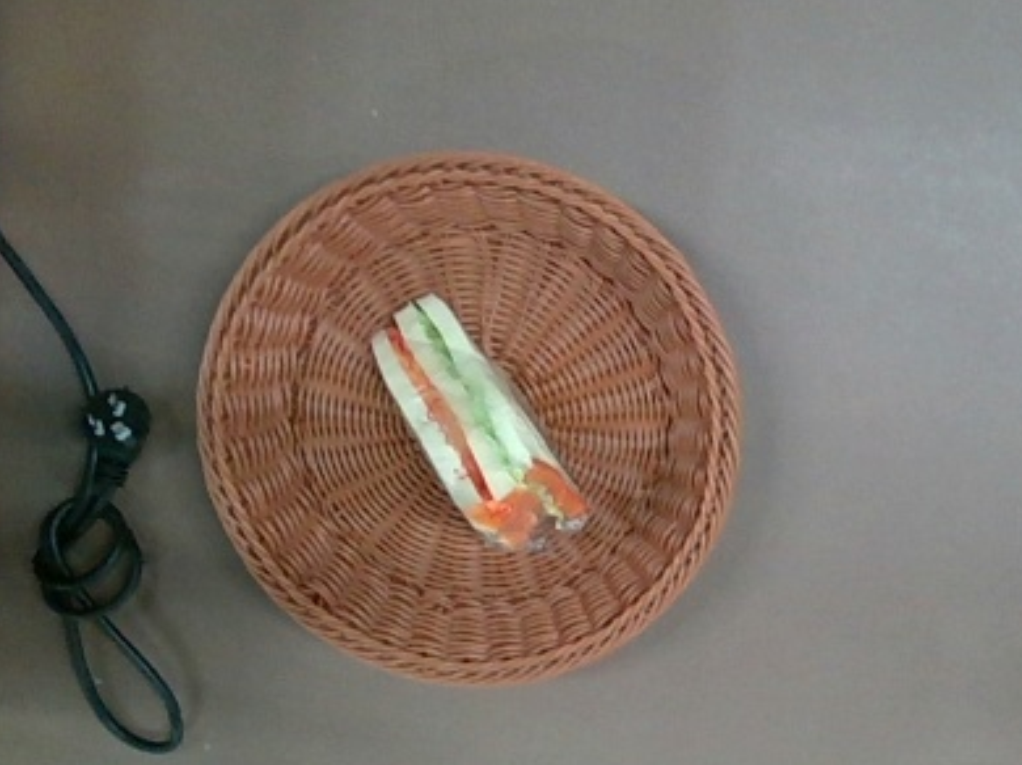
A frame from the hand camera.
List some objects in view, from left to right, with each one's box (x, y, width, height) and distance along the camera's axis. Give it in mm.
round wicker basket: [199, 155, 543, 531]; 601 mm
wrapped sandwich: [372, 296, 215, 254]; 507 mm

